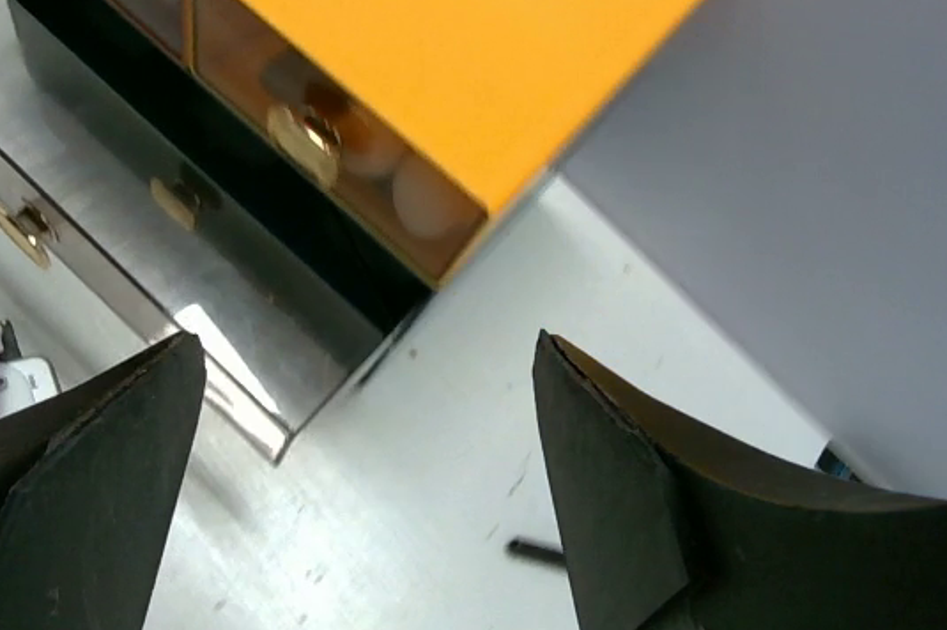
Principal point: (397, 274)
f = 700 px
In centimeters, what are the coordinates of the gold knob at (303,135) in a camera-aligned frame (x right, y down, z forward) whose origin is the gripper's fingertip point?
(-3.2, -7.4, 13.9)
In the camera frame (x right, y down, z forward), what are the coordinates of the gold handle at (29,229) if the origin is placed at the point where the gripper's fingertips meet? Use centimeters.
(-16.6, -3.8, 17.3)
